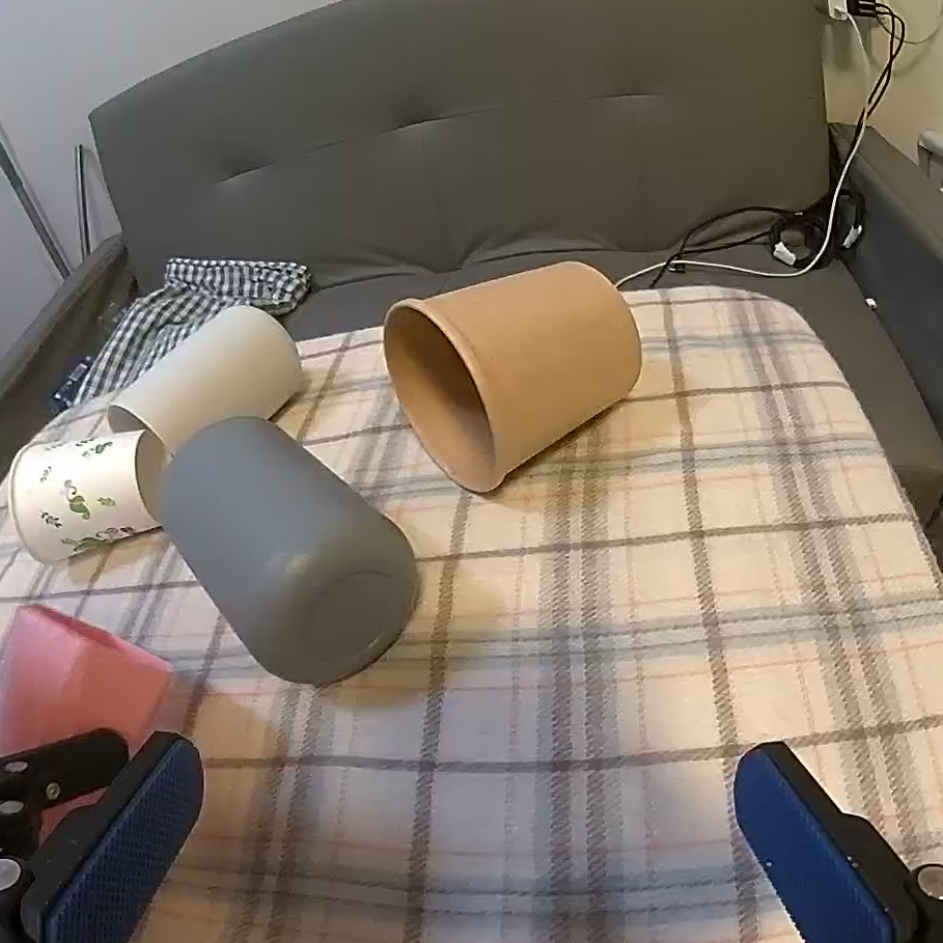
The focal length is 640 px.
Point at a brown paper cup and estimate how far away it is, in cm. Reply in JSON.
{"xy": [498, 366], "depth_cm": 23.0}
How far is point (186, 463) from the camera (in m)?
0.238
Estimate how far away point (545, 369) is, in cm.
24.1
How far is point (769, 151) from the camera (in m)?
0.680
